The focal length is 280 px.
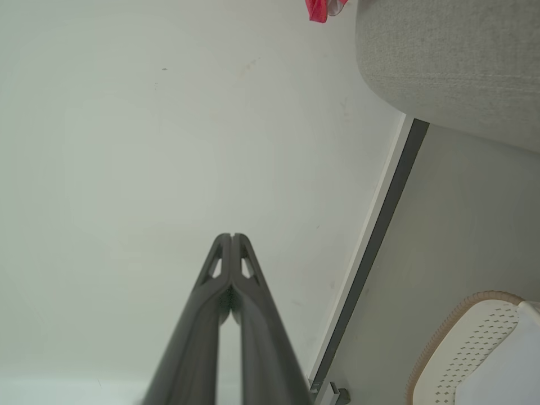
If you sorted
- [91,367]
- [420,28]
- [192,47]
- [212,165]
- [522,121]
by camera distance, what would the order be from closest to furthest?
1. [522,121]
2. [420,28]
3. [192,47]
4. [212,165]
5. [91,367]

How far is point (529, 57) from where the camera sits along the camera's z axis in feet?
0.558

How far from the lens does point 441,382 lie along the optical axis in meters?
0.464

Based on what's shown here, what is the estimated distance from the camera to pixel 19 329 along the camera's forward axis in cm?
72.0

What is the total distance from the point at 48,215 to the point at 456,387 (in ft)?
2.988

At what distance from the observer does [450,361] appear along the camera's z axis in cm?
45.0

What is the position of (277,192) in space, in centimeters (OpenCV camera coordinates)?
(1.7, -2.6, 69.6)

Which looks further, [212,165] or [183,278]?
[183,278]

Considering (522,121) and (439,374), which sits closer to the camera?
(522,121)

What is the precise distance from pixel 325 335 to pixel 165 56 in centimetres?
94.1

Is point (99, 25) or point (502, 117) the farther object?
point (99, 25)

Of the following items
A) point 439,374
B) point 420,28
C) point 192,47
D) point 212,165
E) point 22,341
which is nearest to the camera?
point 420,28

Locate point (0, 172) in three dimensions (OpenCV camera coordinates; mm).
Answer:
(-598, -71, 540)

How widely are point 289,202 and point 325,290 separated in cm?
34.0

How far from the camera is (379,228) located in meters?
0.791

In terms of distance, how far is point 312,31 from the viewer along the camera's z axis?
0.567m

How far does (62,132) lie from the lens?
1.773ft

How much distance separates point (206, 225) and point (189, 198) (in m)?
0.085

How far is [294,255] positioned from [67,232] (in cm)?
60.2

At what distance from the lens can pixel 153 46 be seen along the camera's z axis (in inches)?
20.42

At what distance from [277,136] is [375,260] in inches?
18.88

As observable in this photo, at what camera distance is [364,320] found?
858 mm

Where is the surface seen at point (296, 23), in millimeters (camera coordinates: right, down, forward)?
(48, -340, 555)
